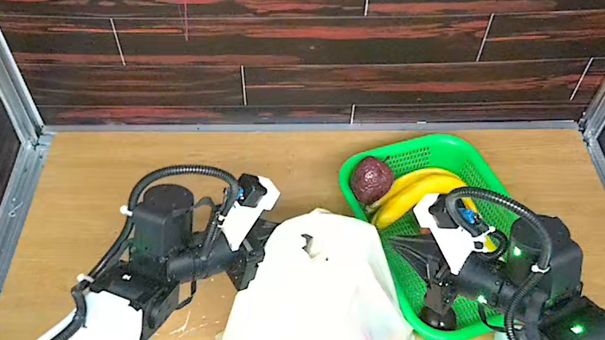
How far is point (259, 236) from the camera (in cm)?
73.8
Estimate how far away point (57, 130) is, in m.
1.232
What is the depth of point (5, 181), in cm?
118.6
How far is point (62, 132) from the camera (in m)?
1.223
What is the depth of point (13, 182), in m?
1.199
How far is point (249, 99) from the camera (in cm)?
119.6
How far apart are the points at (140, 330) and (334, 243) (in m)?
0.296
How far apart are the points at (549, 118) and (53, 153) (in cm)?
104.4
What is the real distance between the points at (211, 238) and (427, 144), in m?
0.518
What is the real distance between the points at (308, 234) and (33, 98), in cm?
73.1
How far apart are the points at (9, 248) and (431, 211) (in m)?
0.790
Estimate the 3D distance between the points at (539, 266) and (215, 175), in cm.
33.4
